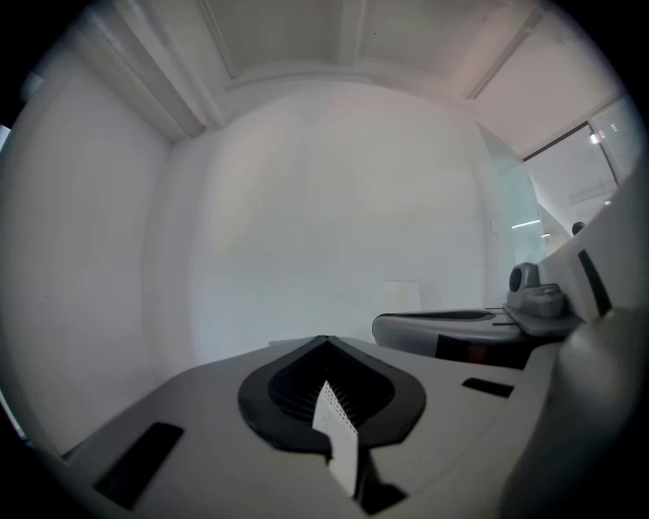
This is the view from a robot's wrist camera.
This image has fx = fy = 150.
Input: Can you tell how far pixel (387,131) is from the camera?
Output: 70.8cm
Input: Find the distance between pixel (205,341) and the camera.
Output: 62.4cm
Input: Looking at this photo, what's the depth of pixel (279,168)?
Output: 68.5cm
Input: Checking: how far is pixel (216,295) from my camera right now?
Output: 64.2cm
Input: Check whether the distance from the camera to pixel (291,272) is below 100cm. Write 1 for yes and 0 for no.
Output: 1
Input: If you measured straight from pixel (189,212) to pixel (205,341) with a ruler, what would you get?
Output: 70.5cm
